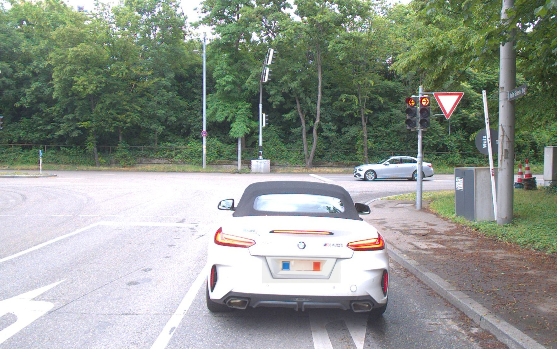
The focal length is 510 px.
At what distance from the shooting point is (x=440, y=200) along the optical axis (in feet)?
53.2

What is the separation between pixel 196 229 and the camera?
11360 mm

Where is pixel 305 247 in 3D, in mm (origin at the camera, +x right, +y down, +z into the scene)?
(245, 623, 4625)

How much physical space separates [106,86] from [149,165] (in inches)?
271

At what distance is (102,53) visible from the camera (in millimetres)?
40007

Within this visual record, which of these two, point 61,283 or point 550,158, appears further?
point 550,158

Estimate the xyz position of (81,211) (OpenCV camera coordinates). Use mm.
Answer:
(-5388, 961, 14131)

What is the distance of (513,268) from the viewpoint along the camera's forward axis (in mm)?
7166

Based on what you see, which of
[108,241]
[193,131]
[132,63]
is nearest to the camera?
[108,241]

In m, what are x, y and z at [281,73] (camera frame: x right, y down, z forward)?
(0.27, -7.66, 40.60)

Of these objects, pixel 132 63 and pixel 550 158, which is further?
pixel 132 63

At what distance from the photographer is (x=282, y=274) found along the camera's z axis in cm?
461

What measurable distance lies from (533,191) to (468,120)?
25214 millimetres

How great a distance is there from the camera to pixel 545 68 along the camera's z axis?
15.7 m

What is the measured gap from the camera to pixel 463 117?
4518 cm

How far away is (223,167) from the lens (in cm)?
4035

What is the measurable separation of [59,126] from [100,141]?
11.2 feet

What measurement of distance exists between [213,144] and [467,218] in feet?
99.1

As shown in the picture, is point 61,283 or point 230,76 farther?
point 230,76

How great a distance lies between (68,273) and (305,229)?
3842 millimetres

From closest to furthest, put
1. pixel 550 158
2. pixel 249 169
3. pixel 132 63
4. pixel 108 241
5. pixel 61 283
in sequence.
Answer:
pixel 61 283 < pixel 108 241 < pixel 550 158 < pixel 132 63 < pixel 249 169

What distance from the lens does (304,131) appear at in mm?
40431

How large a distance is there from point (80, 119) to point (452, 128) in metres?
31.1
